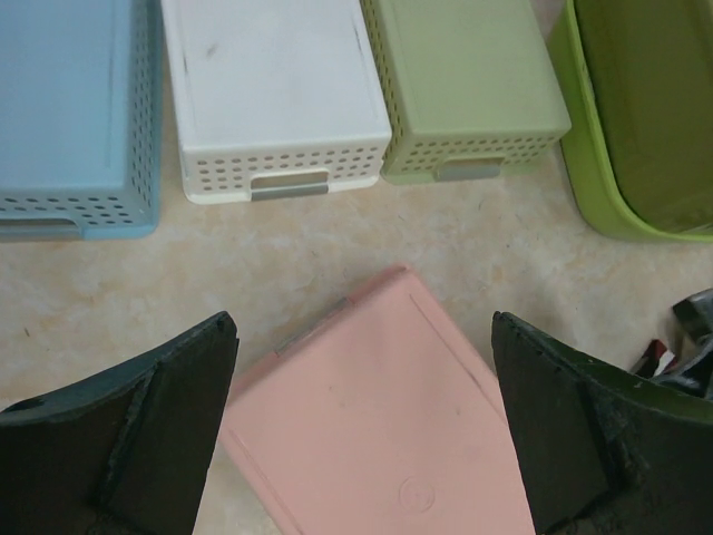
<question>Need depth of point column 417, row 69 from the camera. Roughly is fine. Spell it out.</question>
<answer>Seventeen inches</answer>
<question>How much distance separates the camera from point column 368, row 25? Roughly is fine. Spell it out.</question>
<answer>Nineteen inches</answer>
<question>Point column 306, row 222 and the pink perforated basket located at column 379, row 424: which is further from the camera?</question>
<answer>Point column 306, row 222</answer>
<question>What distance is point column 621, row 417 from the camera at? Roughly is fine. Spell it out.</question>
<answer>Three inches</answer>
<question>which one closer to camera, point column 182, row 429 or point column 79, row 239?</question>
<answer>Point column 182, row 429</answer>
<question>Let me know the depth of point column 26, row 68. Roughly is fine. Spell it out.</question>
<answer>Fourteen inches</answer>
